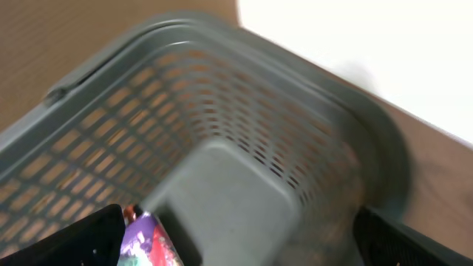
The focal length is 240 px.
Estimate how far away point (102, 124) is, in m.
0.272
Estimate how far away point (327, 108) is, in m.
0.212
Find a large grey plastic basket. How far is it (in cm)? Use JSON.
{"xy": [196, 125], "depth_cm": 40.8}
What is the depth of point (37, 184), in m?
0.253
